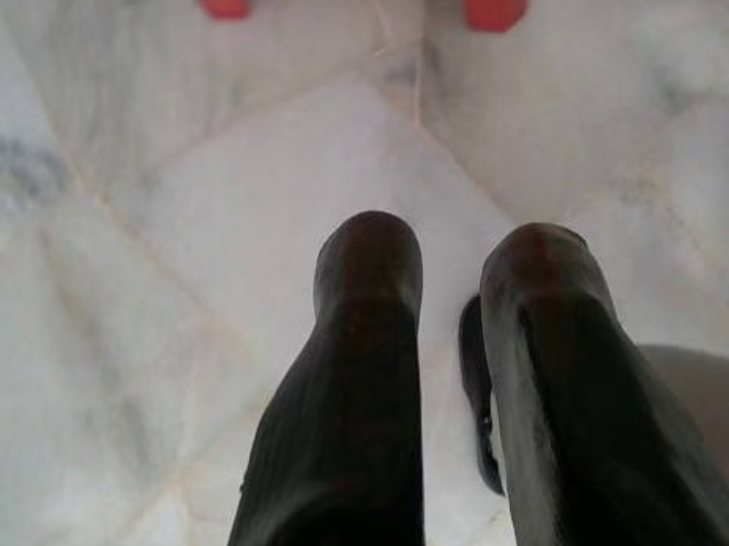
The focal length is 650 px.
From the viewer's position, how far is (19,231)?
696 millimetres

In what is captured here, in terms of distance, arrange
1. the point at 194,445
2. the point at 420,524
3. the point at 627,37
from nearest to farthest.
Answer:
the point at 420,524, the point at 627,37, the point at 194,445

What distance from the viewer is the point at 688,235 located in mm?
603

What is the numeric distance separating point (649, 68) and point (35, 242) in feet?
2.16

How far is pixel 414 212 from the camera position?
636 millimetres

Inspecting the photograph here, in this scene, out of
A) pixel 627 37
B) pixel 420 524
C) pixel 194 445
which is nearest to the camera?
pixel 420 524

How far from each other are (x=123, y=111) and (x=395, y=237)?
2.140 ft

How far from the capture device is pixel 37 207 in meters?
0.69

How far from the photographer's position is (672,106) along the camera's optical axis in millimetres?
602

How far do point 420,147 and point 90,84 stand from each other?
0.36m

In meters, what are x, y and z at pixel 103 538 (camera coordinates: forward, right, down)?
(0.692, -0.268, 0.273)

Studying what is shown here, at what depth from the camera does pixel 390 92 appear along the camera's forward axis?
0.64 meters

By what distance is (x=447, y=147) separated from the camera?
24.81 inches

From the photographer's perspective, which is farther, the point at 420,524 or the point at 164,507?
the point at 164,507

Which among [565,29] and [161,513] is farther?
[161,513]

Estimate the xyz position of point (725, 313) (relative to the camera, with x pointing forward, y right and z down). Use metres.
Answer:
(0.601, 0.351, 0.039)

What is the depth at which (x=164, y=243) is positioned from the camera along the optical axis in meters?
0.67

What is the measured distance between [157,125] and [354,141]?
0.21m

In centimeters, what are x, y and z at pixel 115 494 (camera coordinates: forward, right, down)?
(68.8, -25.5, 22.7)

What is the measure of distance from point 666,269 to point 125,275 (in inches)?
21.59

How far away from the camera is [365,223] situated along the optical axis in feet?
0.34

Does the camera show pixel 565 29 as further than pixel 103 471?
No

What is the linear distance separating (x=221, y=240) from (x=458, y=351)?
0.870 feet
